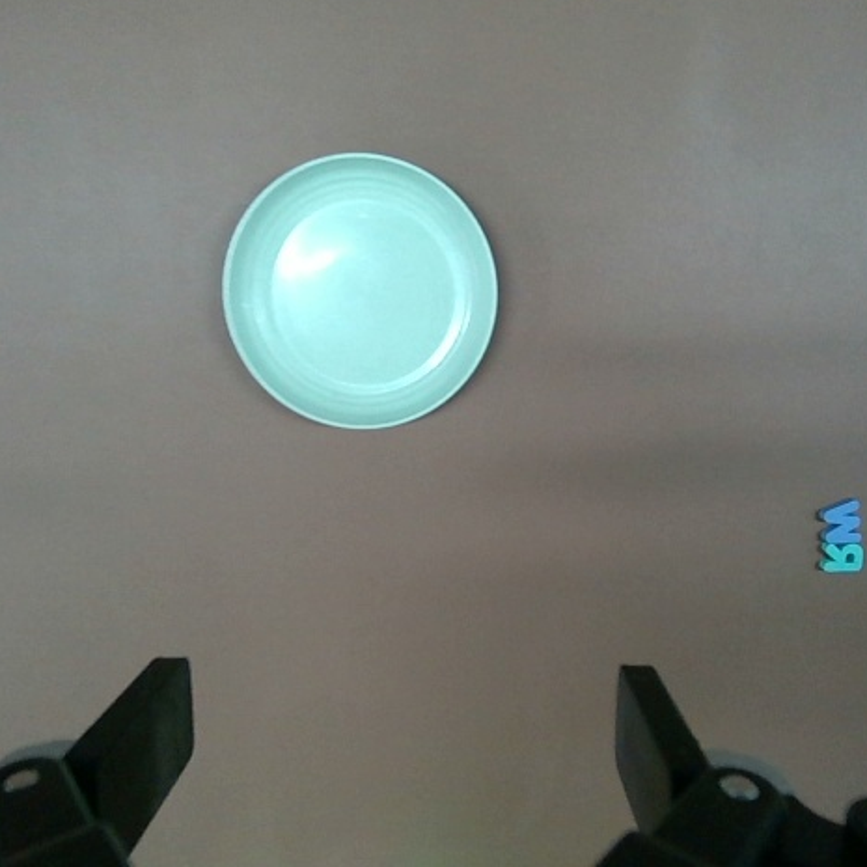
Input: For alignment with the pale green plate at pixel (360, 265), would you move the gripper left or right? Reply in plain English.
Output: For the pale green plate, it's left.
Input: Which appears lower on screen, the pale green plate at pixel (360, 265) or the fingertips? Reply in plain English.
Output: In the image, the fingertips appear lower than the pale green plate at pixel (360, 265).
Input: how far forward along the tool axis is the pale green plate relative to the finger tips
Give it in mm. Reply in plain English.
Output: The pale green plate: 397 mm.
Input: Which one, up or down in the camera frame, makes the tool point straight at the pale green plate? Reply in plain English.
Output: Up from the camera's view.
